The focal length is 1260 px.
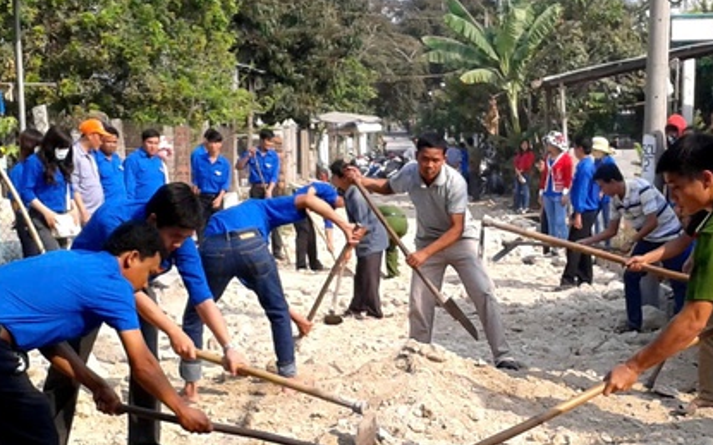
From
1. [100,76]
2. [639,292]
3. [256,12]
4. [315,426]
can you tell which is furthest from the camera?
[256,12]

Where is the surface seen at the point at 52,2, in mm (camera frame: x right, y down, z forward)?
(-4936, -3567, 20970)

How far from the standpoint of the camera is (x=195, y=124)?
24844mm

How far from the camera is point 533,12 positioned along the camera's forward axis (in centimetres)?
3176

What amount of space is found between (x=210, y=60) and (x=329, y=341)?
15517 mm

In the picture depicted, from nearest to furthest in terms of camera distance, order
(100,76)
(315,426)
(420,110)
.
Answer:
(315,426) → (100,76) → (420,110)

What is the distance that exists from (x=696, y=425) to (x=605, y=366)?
1.86 m

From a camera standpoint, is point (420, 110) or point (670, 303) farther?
point (420, 110)

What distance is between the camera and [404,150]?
5834 centimetres

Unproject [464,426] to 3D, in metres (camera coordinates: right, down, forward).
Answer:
(0.64, 1.21, 7.37)

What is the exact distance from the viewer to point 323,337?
1080 centimetres

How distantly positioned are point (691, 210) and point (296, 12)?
89.8ft

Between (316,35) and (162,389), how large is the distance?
2753 centimetres

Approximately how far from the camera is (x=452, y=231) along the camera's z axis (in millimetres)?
8750

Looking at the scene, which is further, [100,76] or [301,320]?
[100,76]

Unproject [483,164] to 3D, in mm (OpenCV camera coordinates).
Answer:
(3690, -1693, 36547)

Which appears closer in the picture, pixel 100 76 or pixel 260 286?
pixel 260 286

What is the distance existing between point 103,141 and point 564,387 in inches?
181

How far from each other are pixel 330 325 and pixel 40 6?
38.6 feet

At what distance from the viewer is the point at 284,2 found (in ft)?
104

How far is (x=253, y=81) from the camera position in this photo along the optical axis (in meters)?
32.7

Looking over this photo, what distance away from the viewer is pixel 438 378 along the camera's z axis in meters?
8.12

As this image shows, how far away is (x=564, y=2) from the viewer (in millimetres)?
34899
